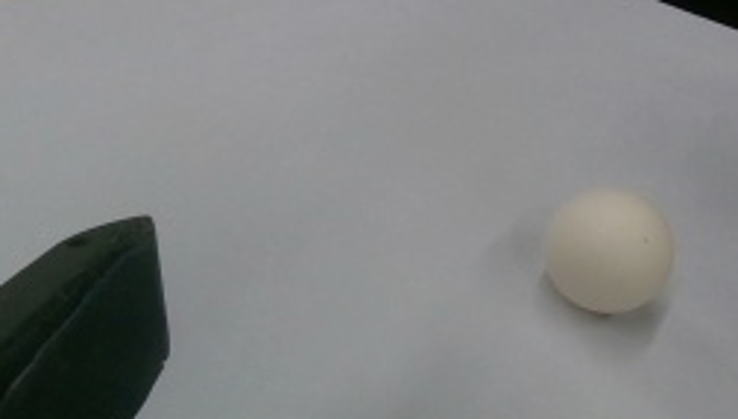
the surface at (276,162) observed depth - 253 mm
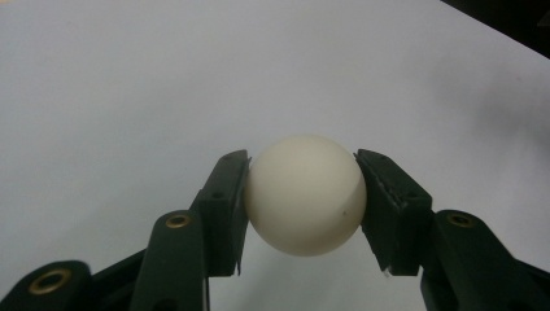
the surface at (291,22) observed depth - 305 mm
